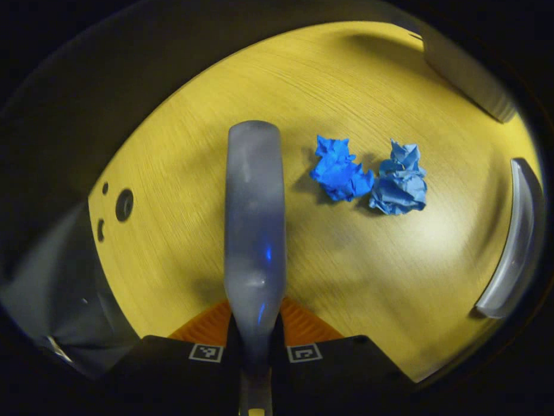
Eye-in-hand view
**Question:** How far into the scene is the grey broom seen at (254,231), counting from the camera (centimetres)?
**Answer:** About 9.6 centimetres.

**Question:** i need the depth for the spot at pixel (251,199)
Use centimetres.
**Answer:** About 10.0 centimetres.

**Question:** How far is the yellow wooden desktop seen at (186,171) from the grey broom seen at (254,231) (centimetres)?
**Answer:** About 13.4 centimetres.

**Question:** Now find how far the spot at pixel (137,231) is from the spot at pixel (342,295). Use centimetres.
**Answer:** About 23.6 centimetres.

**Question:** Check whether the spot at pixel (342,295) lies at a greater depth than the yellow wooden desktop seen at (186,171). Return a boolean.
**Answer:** False

